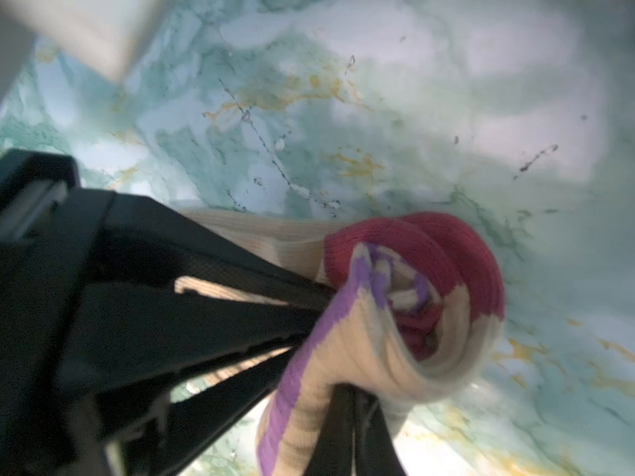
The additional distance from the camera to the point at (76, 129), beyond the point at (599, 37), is 12.9 centimetres.
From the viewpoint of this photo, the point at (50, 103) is 20.5 centimetres away.
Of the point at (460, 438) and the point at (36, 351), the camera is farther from the point at (460, 438).
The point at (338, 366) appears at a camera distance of 7.6 centimetres.
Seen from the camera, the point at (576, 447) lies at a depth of 8.4 centimetres.
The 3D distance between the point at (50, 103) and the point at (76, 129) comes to 3.1 centimetres.
